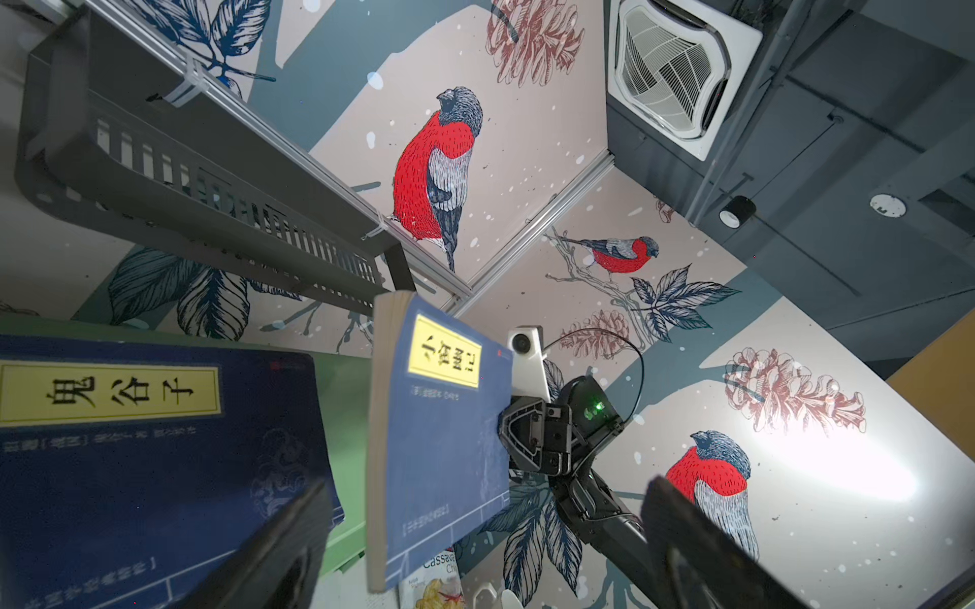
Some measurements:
Operator: How much farther forward along the gripper's pointing direction is the held book at (438, 438) than the fingertips, in cm? Leave out the unit.
Robot: 8.4
Operator: Which way must you shift to be aligned with the held book at (438, 438): left or right?
Robot: left
